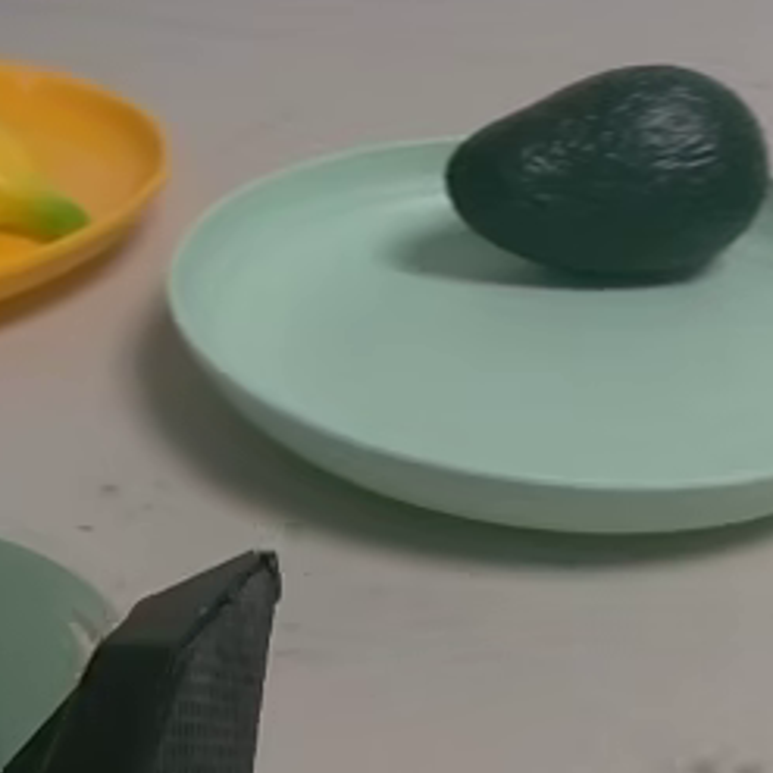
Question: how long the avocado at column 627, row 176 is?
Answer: about 75 millimetres

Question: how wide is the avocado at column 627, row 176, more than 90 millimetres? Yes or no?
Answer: no

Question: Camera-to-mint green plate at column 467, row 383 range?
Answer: about 276 millimetres

